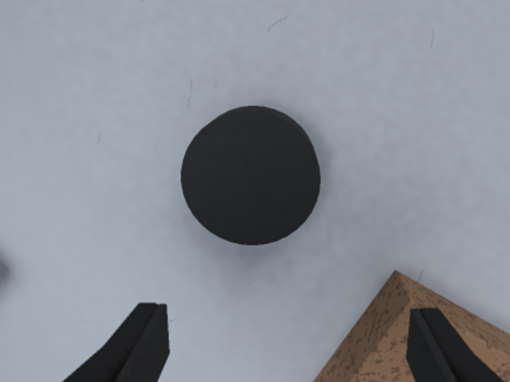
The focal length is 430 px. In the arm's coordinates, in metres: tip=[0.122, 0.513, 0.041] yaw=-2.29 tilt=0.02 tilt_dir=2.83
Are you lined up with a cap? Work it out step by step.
Cap: pixel (251, 176)
Going straight down, the gripper lands at: (288, 244)
Gap right in the picture: about -0.014 m
Gap up in the picture: about 0.036 m
Picture right, in the arm's axes = (cos(yaw), sin(yaw)) = (cos(-2.29), sin(-2.29)) = (-0.659, -0.752)
Picture up, in the arm's axes = (-sin(yaw), cos(yaw)) = (0.752, -0.659)
Move = gap right * picture right + gap up * picture up = -0.014 * (-0.659, -0.752) + 0.036 * (0.752, -0.659) = (0.036, -0.013) m
Goal = tip + move = (0.122, 0.513) + (0.036, -0.013) = (0.158, 0.500) m
Distance to move = sqrt(0.036^2 + (-0.013)^2) = 0.038 m
Lined up (within 0.02 m)? 0.038 >= 0.02, so no
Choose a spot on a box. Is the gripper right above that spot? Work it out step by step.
Box: pixel (383, 378)
Going straight down, the gripper lands at: (288, 244)
Gap right in the picture: about 0.039 m
Gap up in the picture: about -0.047 m
Picture right, in the arm's axes = (cos(yaw), sin(yaw)) = (cos(-2.29), sin(-2.29)) = (-0.659, -0.752)
Picture up, in the arm's axes = (-sin(yaw), cos(yaw)) = (0.752, -0.659)
Move = gap right * picture right + gap up * picture up = 0.039 * (-0.659, -0.752) + (-0.047) * (0.752, -0.659) = (-0.061, 0.002) m
Goal = tip + move = (0.122, 0.513) + (-0.061, 0.002) = (0.061, 0.515) m
Distance to move = sqrt((-0.061)^2 + 0.002^2) = 0.061 m
Lined up (within 0.02 m)? 0.061 >= 0.02, so no
